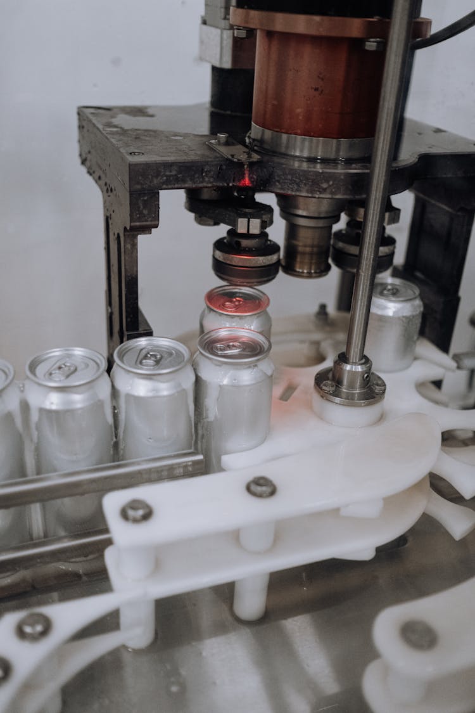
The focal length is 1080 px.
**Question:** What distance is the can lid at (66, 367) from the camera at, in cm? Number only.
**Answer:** 77.7

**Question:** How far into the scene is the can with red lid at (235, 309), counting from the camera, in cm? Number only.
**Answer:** 87.3

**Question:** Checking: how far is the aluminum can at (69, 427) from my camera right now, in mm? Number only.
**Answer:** 756

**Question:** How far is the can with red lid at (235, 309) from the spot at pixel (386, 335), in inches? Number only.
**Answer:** 5.8

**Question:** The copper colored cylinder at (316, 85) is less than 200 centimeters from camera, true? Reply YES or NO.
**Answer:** YES

